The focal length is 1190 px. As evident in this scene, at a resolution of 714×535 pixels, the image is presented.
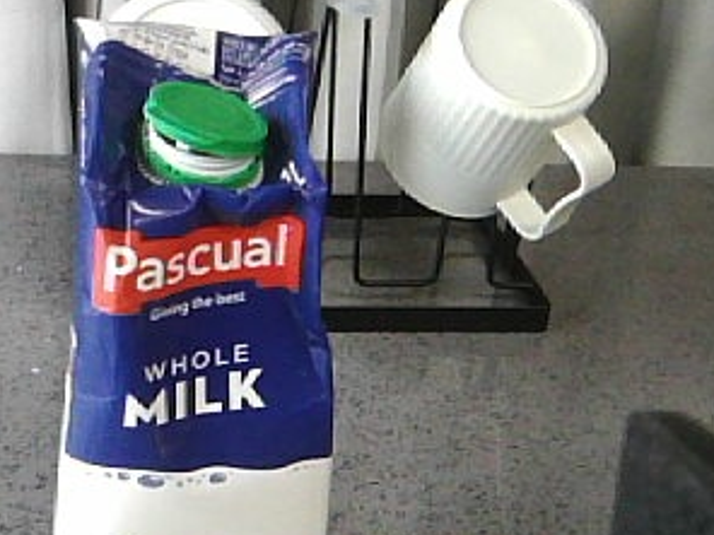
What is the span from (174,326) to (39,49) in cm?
44.6

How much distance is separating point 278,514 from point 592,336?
313mm

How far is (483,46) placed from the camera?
504 millimetres

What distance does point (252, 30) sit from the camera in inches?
18.67

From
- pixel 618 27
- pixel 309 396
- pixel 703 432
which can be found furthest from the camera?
pixel 618 27

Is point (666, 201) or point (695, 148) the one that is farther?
point (695, 148)

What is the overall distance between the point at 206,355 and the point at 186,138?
0.179 ft

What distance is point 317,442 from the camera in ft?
1.000

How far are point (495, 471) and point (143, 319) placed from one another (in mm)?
247

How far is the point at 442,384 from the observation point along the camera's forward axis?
538 mm

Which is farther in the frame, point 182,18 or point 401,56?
point 401,56

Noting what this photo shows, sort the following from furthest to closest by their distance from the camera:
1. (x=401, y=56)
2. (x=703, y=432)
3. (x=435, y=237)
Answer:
(x=401, y=56), (x=435, y=237), (x=703, y=432)

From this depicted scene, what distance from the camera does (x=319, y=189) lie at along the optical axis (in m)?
0.278

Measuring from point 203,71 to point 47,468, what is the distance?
0.213 meters

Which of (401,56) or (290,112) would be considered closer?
(290,112)

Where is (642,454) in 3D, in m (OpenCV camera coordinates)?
(0.026, 0.017, 0.110)

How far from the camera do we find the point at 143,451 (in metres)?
0.289

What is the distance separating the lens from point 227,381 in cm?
29.4

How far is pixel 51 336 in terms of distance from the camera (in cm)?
54.0

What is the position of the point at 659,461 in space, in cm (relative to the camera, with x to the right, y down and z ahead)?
(2.6, 1.7, 10.6)

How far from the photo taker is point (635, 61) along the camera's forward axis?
800 millimetres

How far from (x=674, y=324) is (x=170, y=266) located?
1.286 ft

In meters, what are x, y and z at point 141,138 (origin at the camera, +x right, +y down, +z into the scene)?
(-0.052, -0.031, 0.283)
